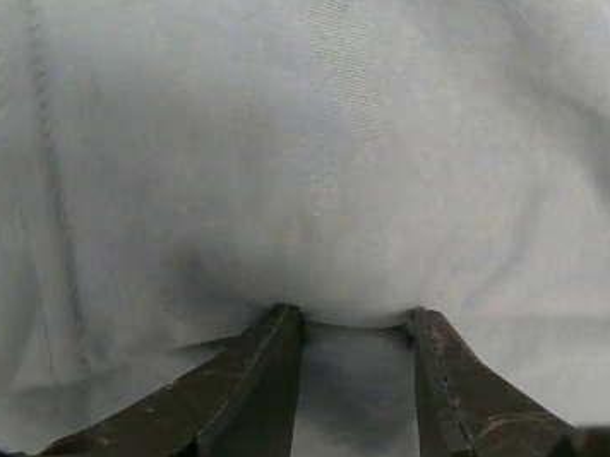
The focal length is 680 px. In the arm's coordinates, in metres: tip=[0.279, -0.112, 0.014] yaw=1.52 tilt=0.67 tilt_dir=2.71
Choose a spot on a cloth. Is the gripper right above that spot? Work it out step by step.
Cloth: at (581, 93)
Where the gripper would land: (355, 325)
Gap right in the picture ≈ 0.052 m
Gap up in the picture ≈ 0.050 m
Picture right, in the arm's axes = (cos(yaw), sin(yaw)) = (cos(1.52), sin(1.52)) = (0.051, 0.999)
Picture up, in the arm's axes = (-sin(yaw), cos(yaw)) = (-0.999, 0.051)
Move = gap right × picture right + gap up × picture up = 0.052 × (0.051, 0.999) + 0.050 × (-0.999, 0.051) = (-0.047, 0.054) m
New position = tip + move = (0.279, -0.112) + (-0.047, 0.054) = (0.232, -0.058) m
Distance to move = √((-0.047)² + 0.054²) = 0.072 m
Lined up (within 0.02 m)? 0.072 ≥ 0.02, so no
